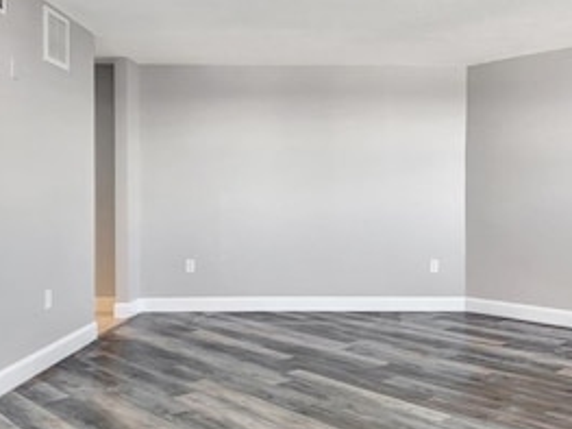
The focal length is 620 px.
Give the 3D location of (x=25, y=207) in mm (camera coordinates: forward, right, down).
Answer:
(3651, -1448, -42)

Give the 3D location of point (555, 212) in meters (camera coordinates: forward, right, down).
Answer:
(4.98, 2.27, -0.02)

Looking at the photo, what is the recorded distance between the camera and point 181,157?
5.78 meters

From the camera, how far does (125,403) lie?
333 cm

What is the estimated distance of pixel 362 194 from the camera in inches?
223

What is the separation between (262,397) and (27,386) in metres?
1.33

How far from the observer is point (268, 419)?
3.05 meters

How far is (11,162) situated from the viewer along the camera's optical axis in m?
3.50

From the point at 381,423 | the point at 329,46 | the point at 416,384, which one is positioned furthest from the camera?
the point at 329,46

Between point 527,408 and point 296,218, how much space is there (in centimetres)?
304

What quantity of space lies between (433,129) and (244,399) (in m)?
3.27

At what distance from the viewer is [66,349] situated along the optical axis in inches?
166

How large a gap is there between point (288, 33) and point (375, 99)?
137 cm

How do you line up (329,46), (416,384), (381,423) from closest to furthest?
(381,423), (416,384), (329,46)

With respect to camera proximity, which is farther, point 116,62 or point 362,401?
point 116,62

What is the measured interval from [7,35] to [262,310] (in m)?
3.19

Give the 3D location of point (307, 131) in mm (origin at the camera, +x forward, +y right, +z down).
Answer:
(5700, 224, -768)

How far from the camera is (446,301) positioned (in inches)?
222

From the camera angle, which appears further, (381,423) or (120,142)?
(120,142)

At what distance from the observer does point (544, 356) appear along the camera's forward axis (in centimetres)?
406

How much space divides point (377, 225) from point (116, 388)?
9.46ft

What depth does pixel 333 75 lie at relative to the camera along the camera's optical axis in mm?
5664
